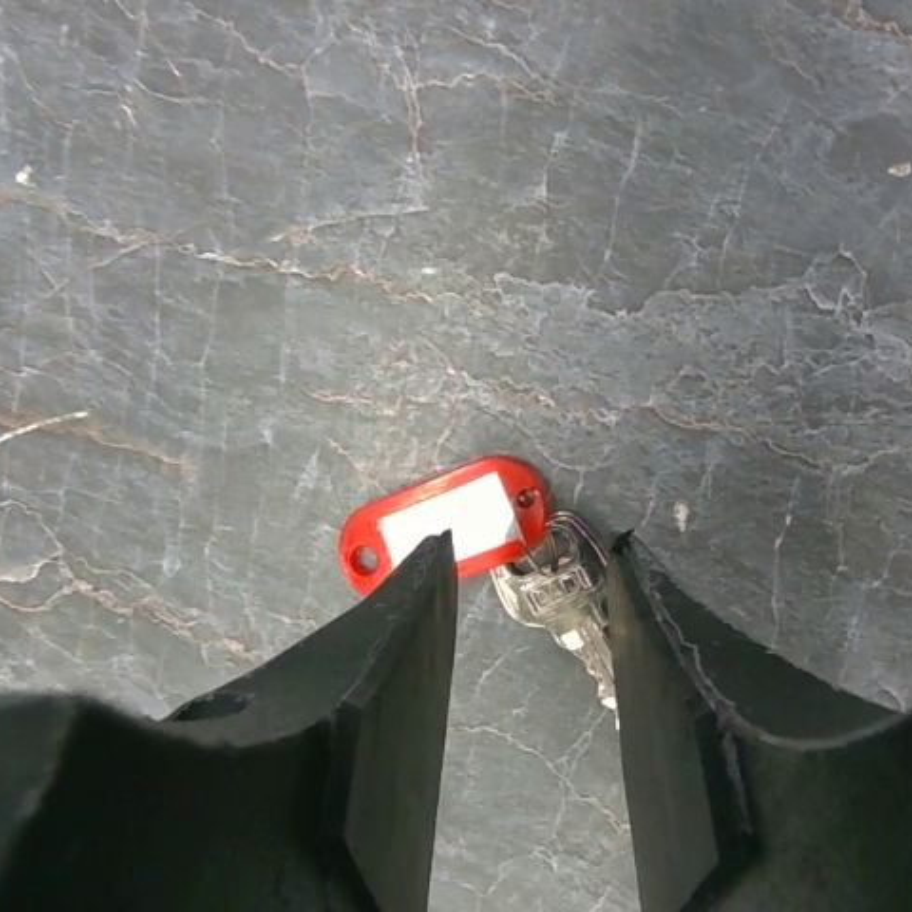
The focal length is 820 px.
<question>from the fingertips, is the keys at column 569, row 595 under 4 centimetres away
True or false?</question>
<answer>true</answer>
